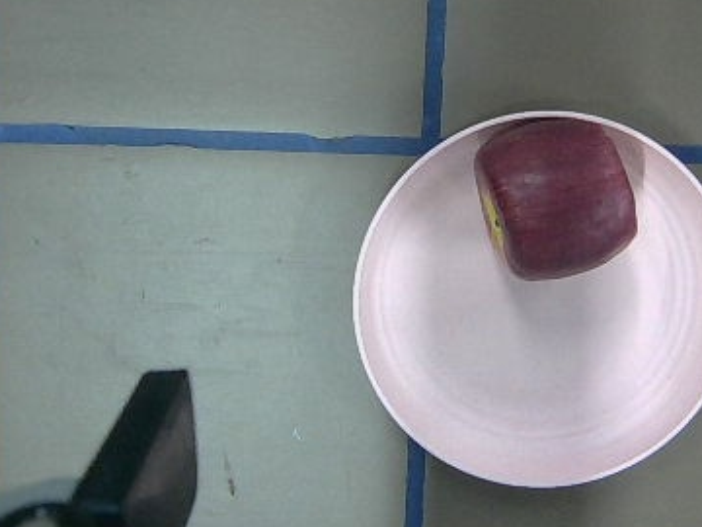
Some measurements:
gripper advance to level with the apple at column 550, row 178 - 25.8 centimeters.
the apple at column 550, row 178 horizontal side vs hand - Right.
